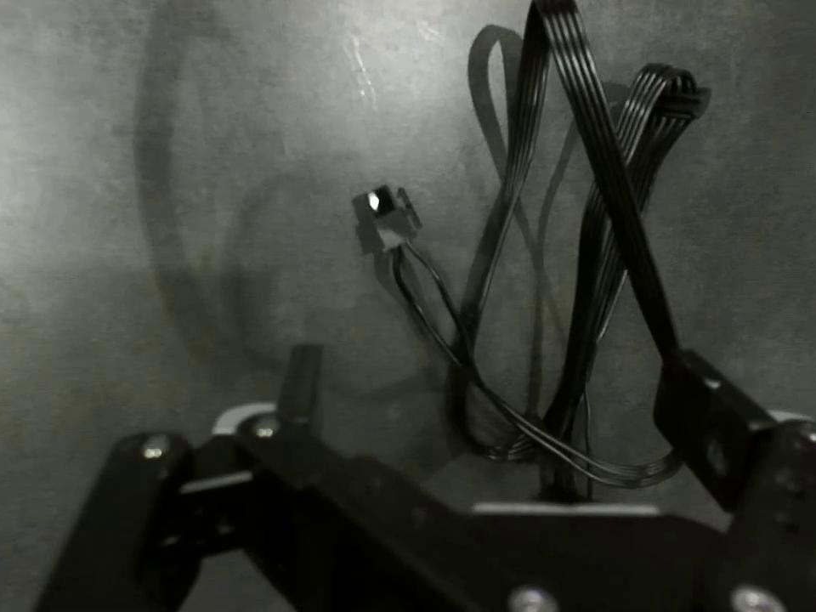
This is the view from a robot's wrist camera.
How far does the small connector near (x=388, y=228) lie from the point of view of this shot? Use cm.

22.2 cm

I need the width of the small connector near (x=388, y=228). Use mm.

21 mm

